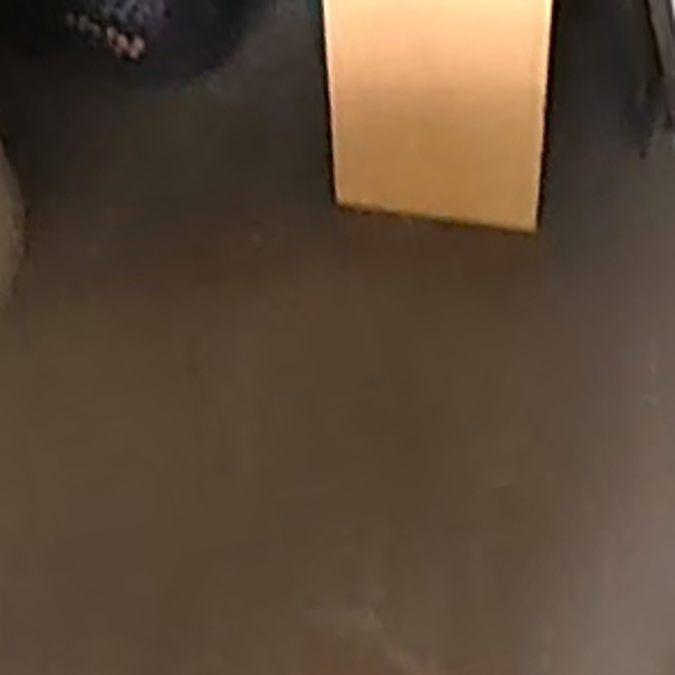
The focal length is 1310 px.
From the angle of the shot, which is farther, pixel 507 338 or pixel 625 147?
pixel 625 147

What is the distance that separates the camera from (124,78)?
6.937 ft

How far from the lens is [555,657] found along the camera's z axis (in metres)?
1.50

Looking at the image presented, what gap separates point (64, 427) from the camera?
181.5 cm

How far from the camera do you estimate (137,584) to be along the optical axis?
162.8 cm

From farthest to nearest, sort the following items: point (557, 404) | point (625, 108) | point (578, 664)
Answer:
point (625, 108) → point (557, 404) → point (578, 664)

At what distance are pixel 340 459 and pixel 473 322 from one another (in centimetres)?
28.2

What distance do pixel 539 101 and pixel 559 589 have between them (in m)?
0.67

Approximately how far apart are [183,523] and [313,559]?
0.18m

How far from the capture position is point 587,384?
1.71 meters

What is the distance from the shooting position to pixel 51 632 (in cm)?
160.3

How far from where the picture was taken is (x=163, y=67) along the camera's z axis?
2.11 m

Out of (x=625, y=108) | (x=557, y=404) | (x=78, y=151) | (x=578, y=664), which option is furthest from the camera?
(x=78, y=151)

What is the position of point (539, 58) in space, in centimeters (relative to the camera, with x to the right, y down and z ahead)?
(26.9, -36.8, 176.1)

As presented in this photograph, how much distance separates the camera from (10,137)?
2.12 m

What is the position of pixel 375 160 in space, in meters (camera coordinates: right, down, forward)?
(0.057, -0.253, 1.933)

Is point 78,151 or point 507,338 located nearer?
point 507,338

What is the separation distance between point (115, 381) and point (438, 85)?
1.993ft

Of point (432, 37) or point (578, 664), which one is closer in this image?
point (578, 664)

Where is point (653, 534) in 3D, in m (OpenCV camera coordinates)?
(0.393, 0.244, 1.585)

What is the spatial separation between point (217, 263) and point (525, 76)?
55.0 cm

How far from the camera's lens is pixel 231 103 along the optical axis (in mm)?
2127

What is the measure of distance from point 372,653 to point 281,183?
2.935ft
